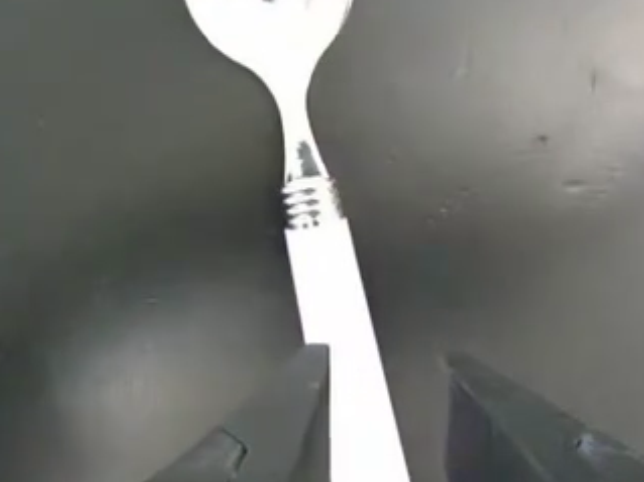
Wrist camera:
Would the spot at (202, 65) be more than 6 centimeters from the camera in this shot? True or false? True.
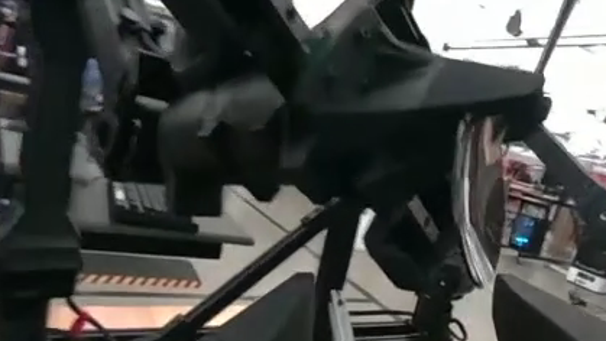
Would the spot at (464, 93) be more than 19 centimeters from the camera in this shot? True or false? False.
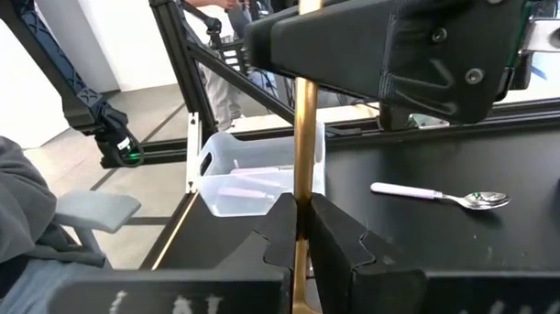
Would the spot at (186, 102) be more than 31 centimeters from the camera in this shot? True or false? True.
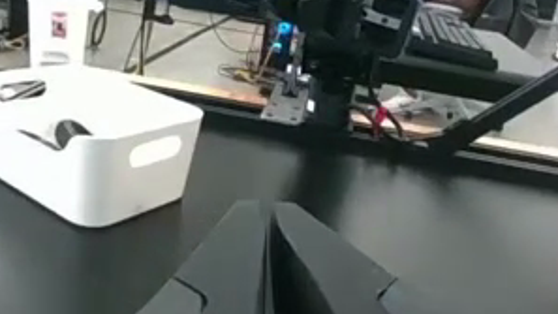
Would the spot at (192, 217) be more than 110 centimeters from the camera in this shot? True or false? False.
